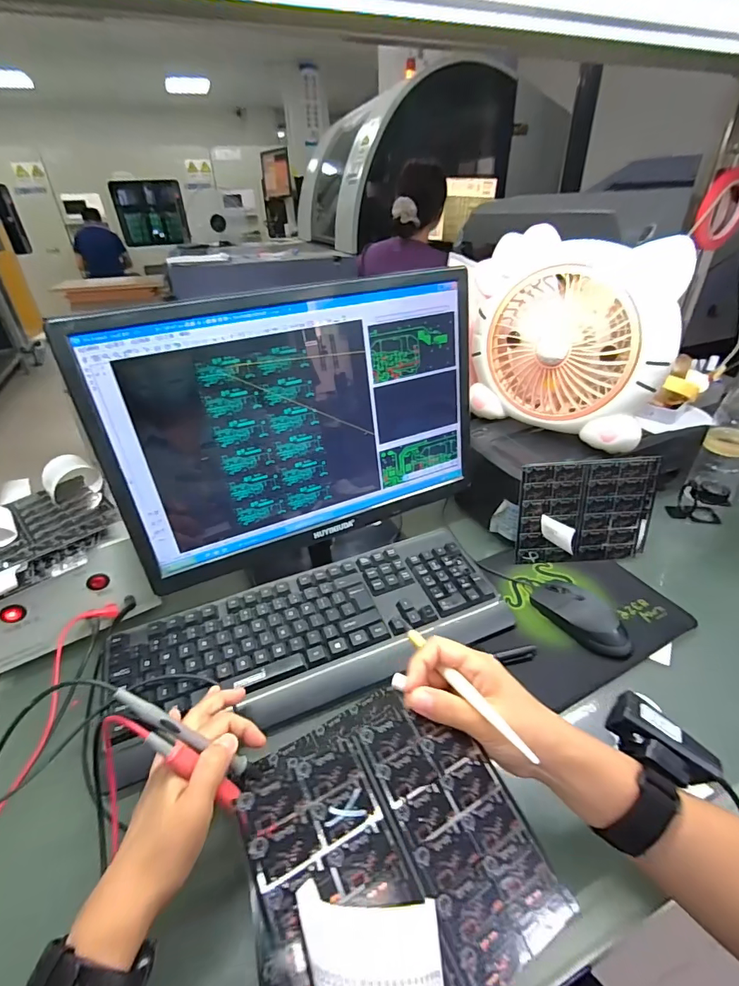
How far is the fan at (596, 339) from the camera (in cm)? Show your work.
Endpoints: (469, 334), (682, 334)
True size ≈ 29.1 cm
Apparent size = 682 - 469 = 213 px
Focal length ≈ 440 px
Distance = focal length · true size / apparent size = 440 · 29.1 / 213 = 60.1 cm
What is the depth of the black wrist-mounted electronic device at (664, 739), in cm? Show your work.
Endpoints: (616, 700), (720, 782)
True size ≈ 9.9 cm
Apparent size = √((720 - 616)² + (782 - 700)²) = 132 px
Distance = focal length · true size / apparent size = 440 · 9.9 / 132 = 33.0 cm
